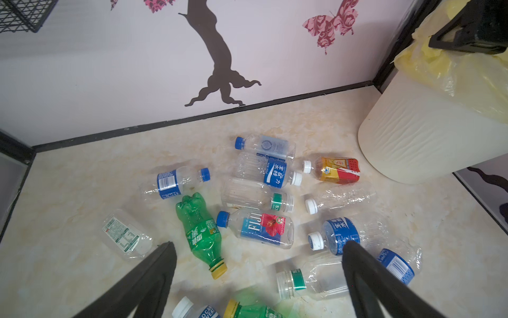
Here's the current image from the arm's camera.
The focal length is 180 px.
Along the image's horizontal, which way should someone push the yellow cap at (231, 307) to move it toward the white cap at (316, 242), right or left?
right
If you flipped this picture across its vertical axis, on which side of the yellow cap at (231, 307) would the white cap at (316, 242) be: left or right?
left
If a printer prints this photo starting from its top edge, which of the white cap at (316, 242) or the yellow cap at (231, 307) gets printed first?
the white cap
